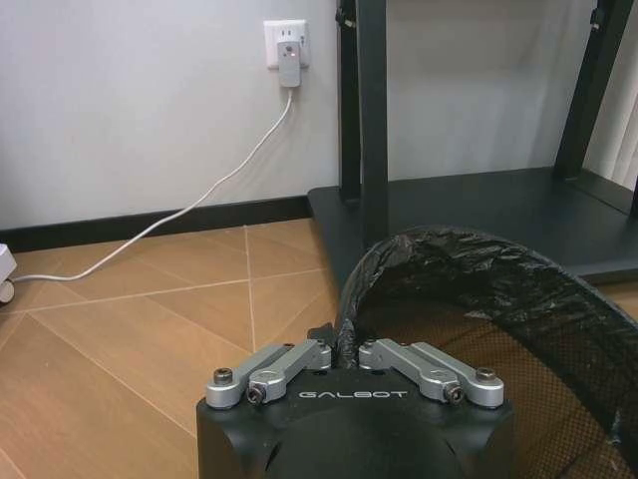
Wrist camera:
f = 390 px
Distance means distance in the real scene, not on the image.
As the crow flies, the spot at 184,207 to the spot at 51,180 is 275 millimeters.
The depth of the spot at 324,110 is 865 millimeters.
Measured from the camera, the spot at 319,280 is 757 millimeters away.
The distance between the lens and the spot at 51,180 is 828 millimeters.
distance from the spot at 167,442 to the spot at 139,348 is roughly 188 millimeters
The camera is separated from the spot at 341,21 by 660 millimeters.
